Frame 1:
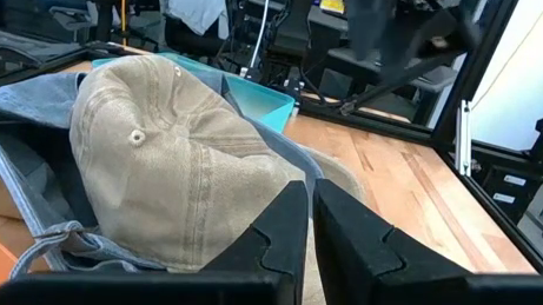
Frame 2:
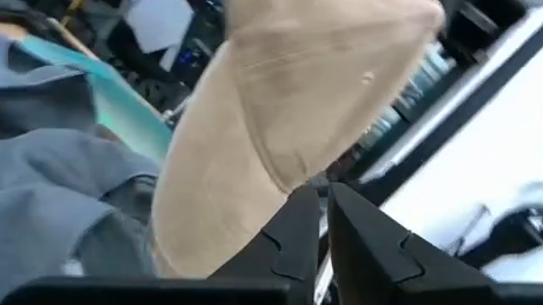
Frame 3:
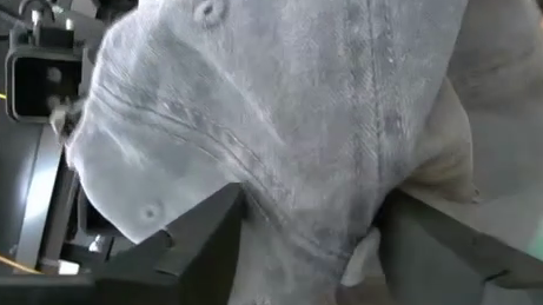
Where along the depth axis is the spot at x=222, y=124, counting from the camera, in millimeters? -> 103 mm
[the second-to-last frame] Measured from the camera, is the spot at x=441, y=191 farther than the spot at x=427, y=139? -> yes
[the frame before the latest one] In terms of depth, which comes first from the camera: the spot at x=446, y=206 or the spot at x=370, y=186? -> the spot at x=370, y=186
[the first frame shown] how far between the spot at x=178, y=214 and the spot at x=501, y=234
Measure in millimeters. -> 490 mm
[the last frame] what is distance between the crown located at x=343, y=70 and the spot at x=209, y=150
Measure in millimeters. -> 43 mm
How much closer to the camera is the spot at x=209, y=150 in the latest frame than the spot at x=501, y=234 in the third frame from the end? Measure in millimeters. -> 418 mm
